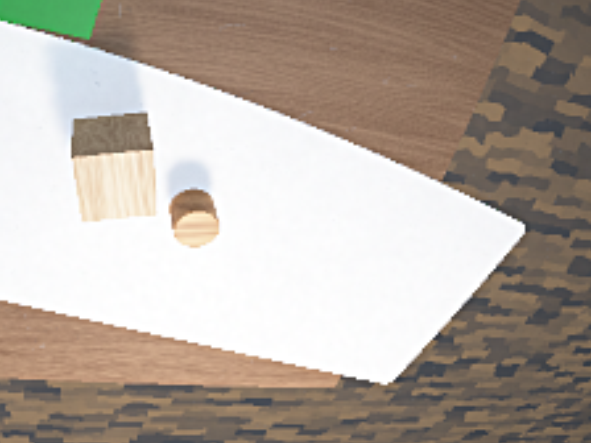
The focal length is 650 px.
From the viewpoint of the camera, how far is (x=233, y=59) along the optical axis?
387mm

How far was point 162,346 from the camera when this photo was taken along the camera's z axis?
52.2cm

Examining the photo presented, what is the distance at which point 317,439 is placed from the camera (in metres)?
2.221

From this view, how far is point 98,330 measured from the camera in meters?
0.494

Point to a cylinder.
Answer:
[193,217]

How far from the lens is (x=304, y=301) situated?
0.529m

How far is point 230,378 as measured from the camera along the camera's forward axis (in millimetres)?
569

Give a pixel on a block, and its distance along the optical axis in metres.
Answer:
(114, 167), 0.356 metres

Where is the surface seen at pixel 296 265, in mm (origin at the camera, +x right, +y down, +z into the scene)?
(1, 33, 501)

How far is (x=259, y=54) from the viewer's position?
0.389 meters

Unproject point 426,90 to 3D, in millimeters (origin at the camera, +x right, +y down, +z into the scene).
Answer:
(90, -89, 435)

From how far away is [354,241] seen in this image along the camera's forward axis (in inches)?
19.72
